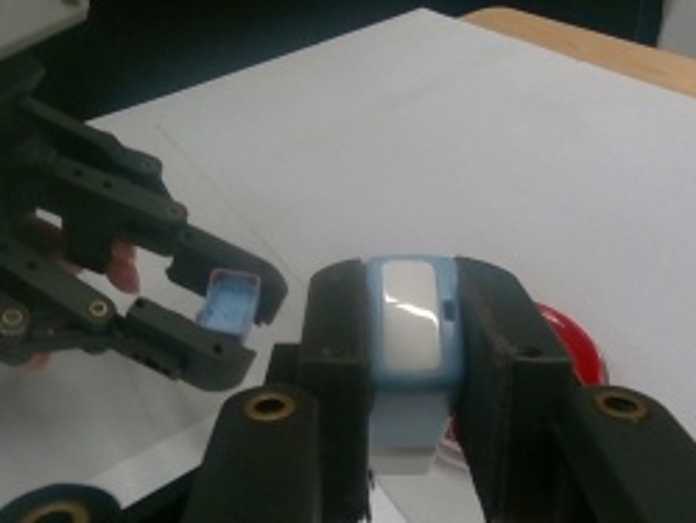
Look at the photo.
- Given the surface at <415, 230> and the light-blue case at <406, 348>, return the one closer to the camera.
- the light-blue case at <406, 348>
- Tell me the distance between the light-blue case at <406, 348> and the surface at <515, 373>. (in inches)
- approximately 0.8 in
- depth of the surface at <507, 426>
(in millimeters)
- approximately 74 mm
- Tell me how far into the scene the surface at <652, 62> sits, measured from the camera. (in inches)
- approximately 19.4 in
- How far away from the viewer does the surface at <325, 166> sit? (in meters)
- approximately 0.394 m
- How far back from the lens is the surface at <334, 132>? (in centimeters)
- approximately 42.8 cm
